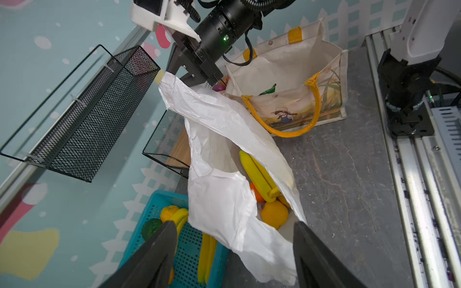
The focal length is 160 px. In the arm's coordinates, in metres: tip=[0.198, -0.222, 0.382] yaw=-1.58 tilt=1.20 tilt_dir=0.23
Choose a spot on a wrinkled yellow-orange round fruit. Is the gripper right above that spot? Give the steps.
Wrinkled yellow-orange round fruit: at (274, 213)
Where the gripper would land: (321, 262)
Offset right in the image ≈ -0.072 m
Offset up in the image ≈ 0.093 m
Image right, in the arm's axes = (cos(yaw), sin(yaw)) = (cos(-1.58), sin(-1.58)) = (-0.009, -1.000)
Image up, in the arm's axes = (-sin(yaw), cos(yaw)) = (1.000, -0.009)
Move = offset right · image right + offset up · image up = -0.072 · (-0.009, -1.000) + 0.093 · (1.000, -0.009) = (0.094, 0.071) m
Goal = tip + move = (0.198, -0.222) + (0.094, 0.071) = (0.292, -0.151) m
Length of the move = √(0.094² + 0.071²) = 0.118 m
Lined up (within 0.02 m)? 0.118 ≥ 0.02, so no
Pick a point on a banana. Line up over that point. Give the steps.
Banana: at (205, 253)
Where the gripper would land: (321, 262)
Offset right in the image ≈ -0.287 m
Offset up in the image ≈ 0.026 m
Image right, in the arm's axes = (cos(yaw), sin(yaw)) = (cos(-1.58), sin(-1.58)) = (-0.009, -1.000)
Image up, in the arm's axes = (-sin(yaw), cos(yaw)) = (1.000, -0.009)
Move = offset right · image right + offset up · image up = -0.287 · (-0.009, -1.000) + 0.026 · (1.000, -0.009) = (0.029, 0.287) m
Goal = tip + move = (0.198, -0.222) + (0.029, 0.287) = (0.227, 0.065) m
Length of the move = √(0.029² + 0.287²) = 0.288 m
Lined up to begin with (within 0.02 m)? 0.288 ≥ 0.02, so no
